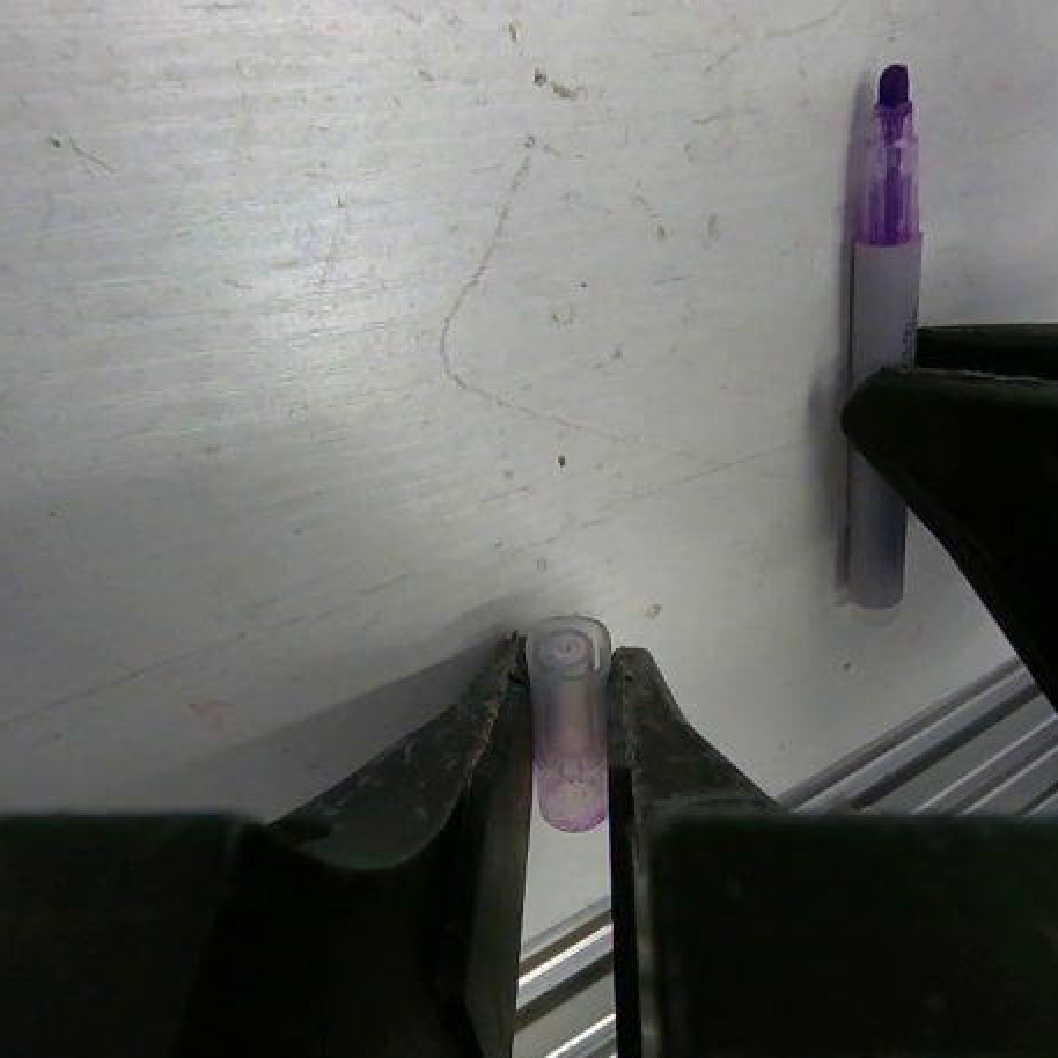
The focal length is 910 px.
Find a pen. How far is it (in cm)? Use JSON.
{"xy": [890, 237], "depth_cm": 14.9}
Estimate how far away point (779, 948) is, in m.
0.031
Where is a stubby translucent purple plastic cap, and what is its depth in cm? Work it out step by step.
Position in the image: (566, 647)
Endpoints: (568, 619), (568, 829)
Size in pixels = 829 − 619 = 210 px
True size ≈ 3.4 cm
Depth = focal length × true size / size in pixels = 910 × 3.4 / 210 = 14.7 cm
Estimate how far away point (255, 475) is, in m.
0.114
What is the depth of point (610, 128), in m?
0.120
